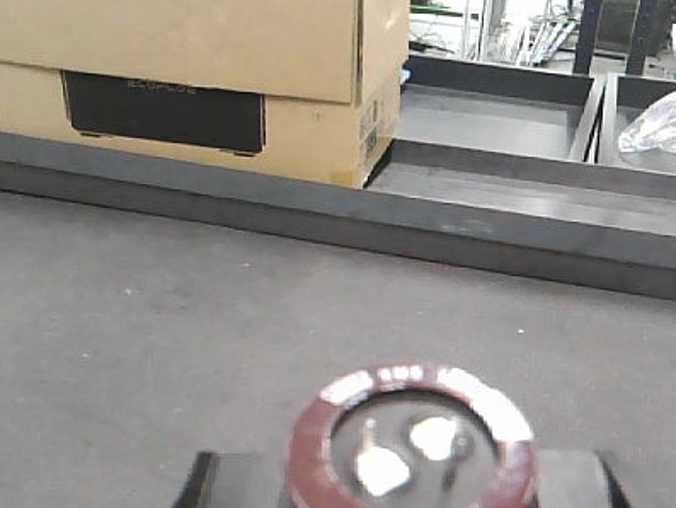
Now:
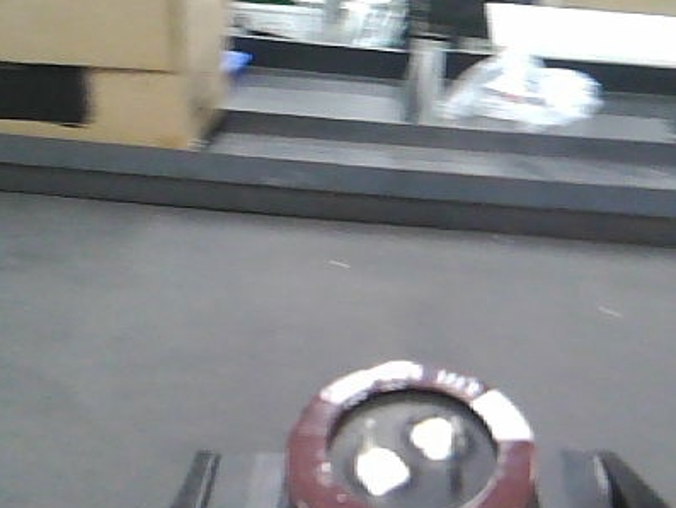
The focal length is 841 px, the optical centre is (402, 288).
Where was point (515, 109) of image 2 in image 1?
out of view
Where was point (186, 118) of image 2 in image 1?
[358, 152]
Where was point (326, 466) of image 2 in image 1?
moved
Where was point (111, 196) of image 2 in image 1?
[275, 231]
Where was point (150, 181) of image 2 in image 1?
[317, 218]
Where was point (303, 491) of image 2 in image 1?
moved
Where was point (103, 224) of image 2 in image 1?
[266, 262]
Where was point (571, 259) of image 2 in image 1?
out of view
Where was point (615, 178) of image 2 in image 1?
out of view
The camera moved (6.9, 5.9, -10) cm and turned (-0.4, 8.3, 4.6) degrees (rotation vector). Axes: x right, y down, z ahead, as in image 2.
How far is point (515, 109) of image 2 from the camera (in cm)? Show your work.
In image 1: out of view, so can't triangulate
Depth ~ 169.0 cm
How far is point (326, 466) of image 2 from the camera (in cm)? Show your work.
In image 1: it moved, so can't triangulate
Depth ~ 9.9 cm
